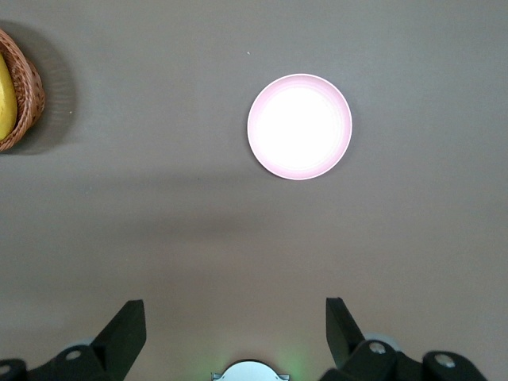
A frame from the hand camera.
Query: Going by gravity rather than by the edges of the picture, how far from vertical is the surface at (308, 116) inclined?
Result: Around 90 degrees.
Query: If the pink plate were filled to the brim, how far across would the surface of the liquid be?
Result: Around 178 millimeters.
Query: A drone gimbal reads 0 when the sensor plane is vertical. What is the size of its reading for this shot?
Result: Around 78 degrees.
